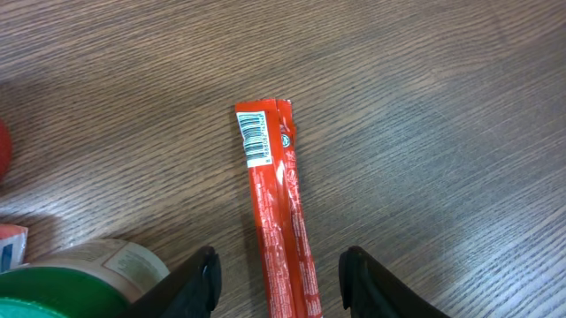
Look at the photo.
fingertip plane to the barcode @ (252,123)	81 mm.
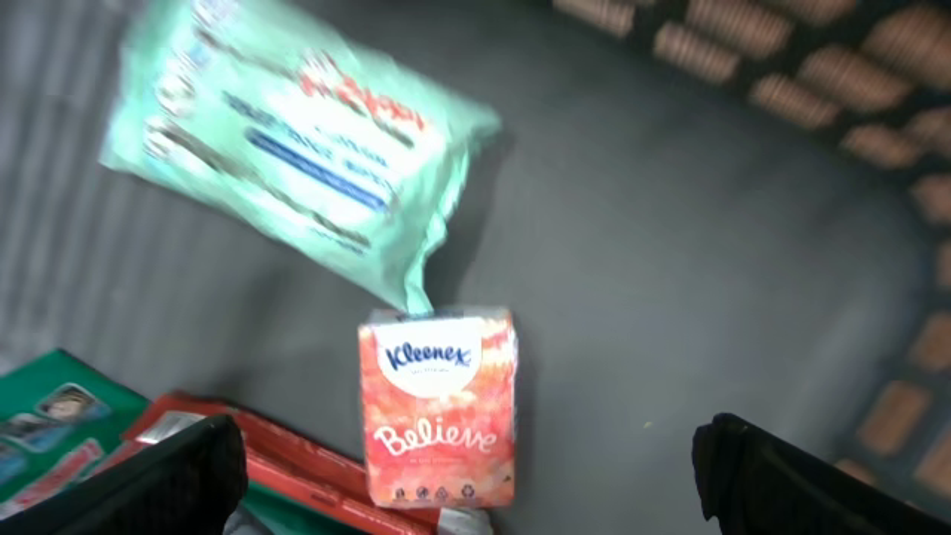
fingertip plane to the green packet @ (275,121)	84 mm.
